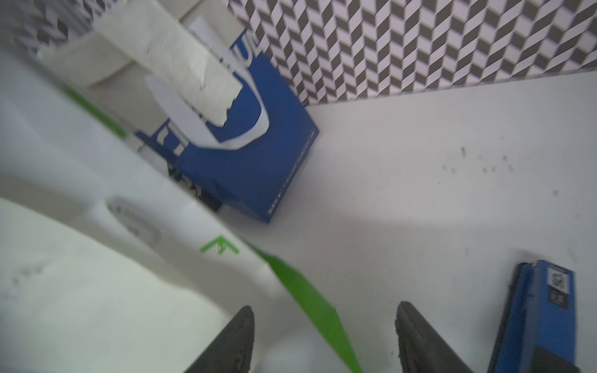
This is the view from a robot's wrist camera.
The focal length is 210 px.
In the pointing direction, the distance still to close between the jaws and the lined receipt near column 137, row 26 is 0.213m.
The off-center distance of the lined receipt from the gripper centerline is 0.193m left.
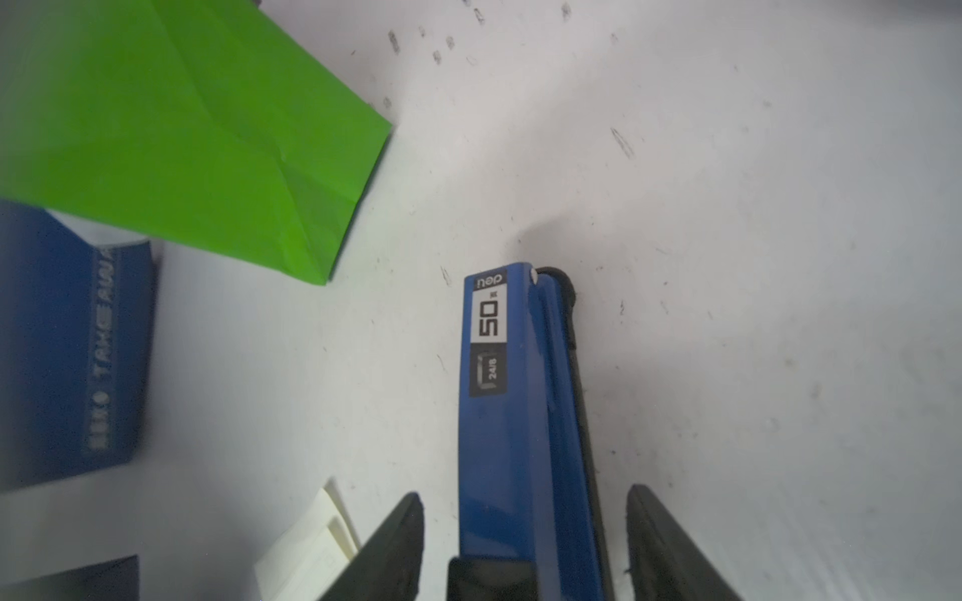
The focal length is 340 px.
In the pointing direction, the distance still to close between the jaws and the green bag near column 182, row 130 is 0.081m.
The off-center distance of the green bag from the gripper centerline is 0.128m left.
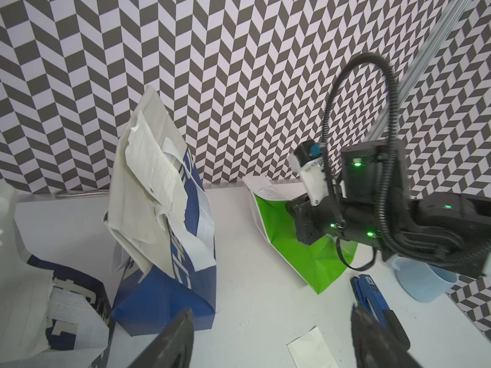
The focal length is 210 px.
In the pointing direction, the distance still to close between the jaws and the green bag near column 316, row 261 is 0.229m.
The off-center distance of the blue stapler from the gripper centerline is 0.220m right.
